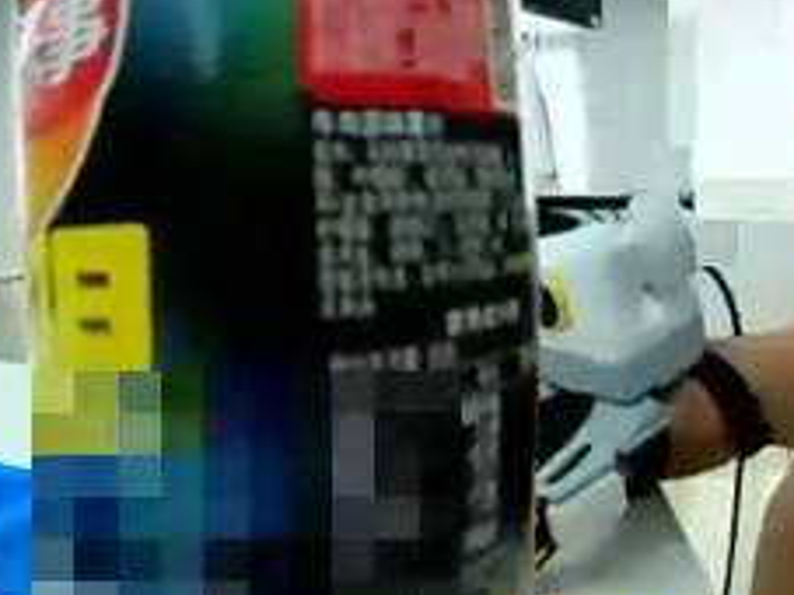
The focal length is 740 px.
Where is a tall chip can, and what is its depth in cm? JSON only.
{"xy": [271, 155], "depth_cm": 6.6}
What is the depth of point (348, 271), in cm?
6.7
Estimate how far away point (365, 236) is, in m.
0.068
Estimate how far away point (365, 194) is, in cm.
6.7
